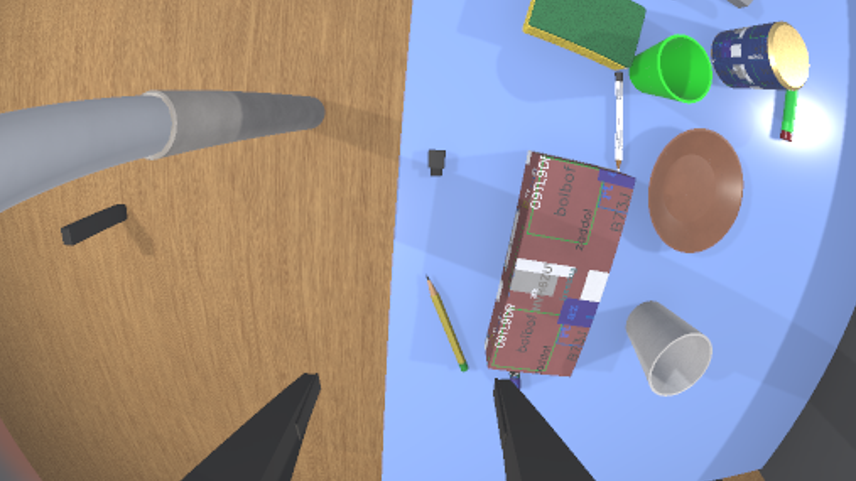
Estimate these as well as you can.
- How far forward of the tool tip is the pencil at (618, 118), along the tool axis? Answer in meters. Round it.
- approx. 0.30 meters
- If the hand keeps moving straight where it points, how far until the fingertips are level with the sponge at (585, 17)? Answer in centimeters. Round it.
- approx. 27 centimeters
